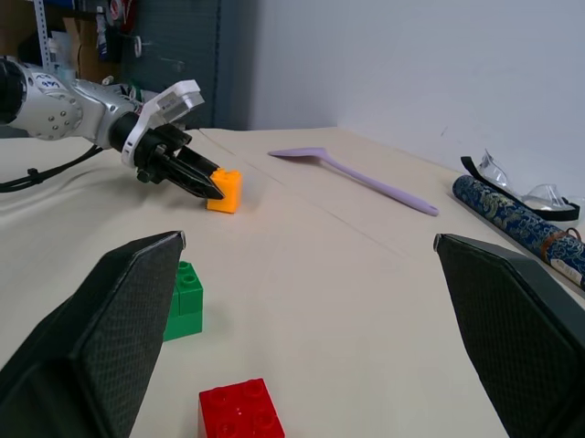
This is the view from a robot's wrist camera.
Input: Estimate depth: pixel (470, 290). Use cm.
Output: Around 8.3 cm.
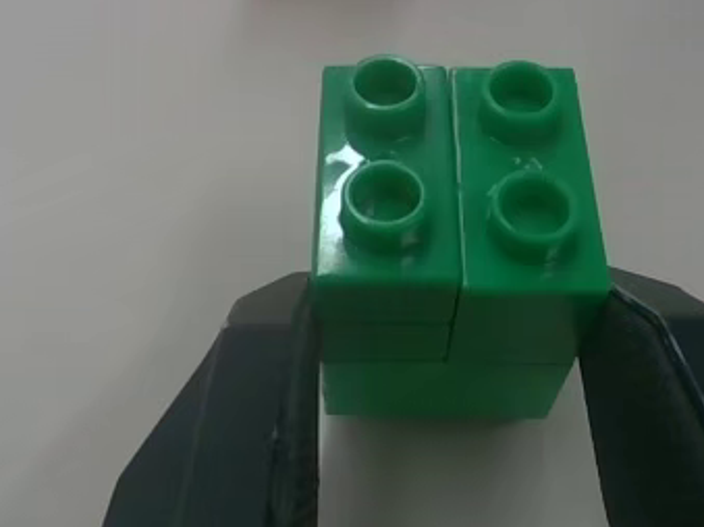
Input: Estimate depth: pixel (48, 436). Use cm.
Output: Around 11.4 cm.
